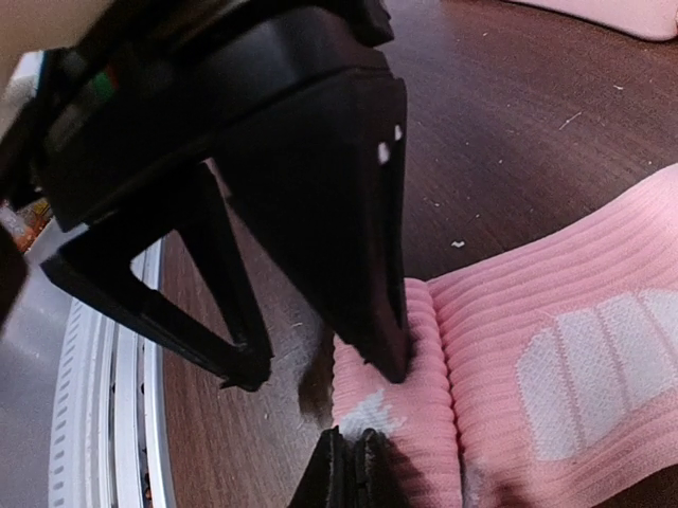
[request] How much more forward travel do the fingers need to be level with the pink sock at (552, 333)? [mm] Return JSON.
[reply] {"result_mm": 9}
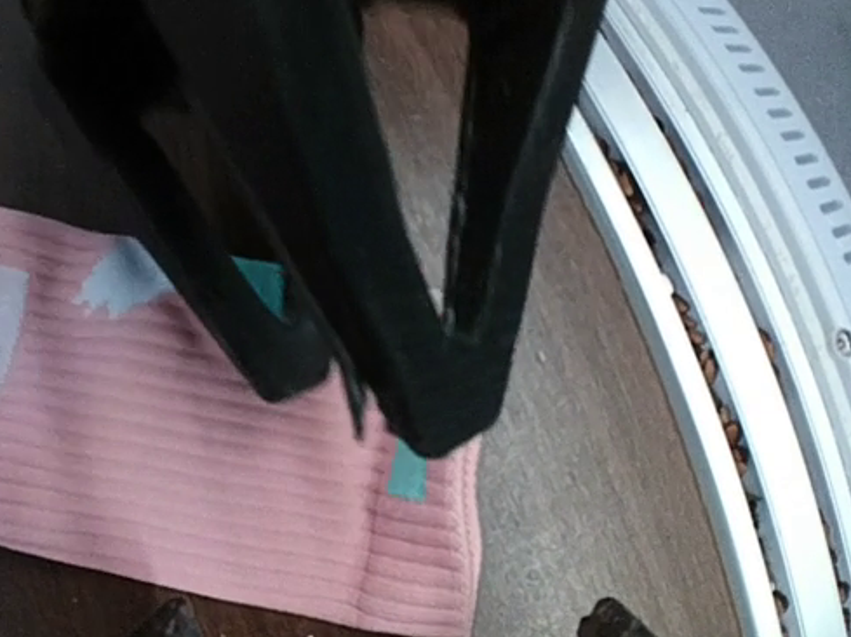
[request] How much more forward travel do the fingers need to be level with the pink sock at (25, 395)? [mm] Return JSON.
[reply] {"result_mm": 43}
